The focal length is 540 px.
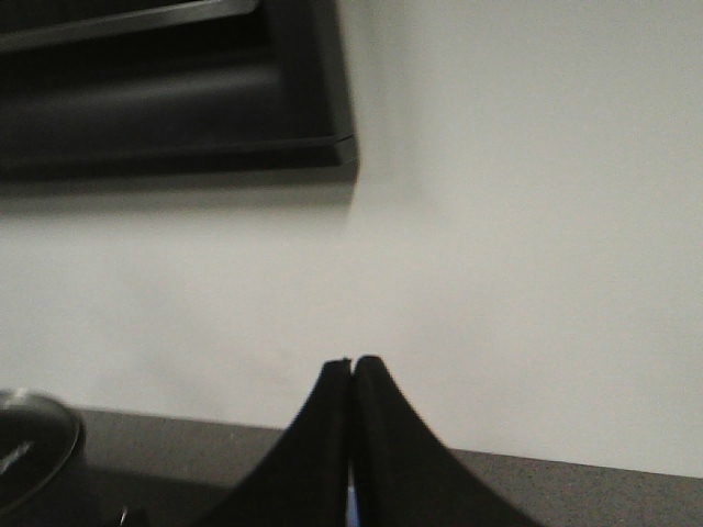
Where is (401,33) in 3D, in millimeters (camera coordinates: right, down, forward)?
(41, -167, 418)

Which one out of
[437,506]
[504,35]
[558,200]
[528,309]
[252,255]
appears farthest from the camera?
[252,255]

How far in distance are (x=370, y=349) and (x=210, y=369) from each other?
0.596 feet

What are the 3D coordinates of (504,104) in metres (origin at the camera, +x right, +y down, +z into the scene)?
(0.121, -0.113, 0.419)

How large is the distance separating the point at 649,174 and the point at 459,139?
14.3cm

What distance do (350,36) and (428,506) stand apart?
41.7 centimetres

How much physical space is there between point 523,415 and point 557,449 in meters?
0.047

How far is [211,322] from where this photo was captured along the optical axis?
562 mm

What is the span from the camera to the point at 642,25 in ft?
1.224

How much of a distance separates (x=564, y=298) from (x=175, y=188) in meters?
0.371

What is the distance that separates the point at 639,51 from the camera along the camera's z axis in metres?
0.381

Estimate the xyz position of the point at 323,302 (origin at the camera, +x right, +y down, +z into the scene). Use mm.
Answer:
(-24, 50, 523)

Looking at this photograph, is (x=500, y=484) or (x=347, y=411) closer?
(x=347, y=411)

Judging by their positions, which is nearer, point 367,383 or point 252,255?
point 367,383

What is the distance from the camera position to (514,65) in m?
0.406

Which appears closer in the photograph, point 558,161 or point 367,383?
point 367,383

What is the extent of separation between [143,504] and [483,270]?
1.252 feet

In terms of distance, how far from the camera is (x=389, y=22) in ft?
1.369

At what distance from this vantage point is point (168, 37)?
0.446m

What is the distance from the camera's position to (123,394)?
62.2 cm

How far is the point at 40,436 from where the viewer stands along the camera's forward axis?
385mm

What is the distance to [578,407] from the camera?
19.39 inches

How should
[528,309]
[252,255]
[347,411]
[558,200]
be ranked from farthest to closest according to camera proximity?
[252,255] → [528,309] → [558,200] → [347,411]
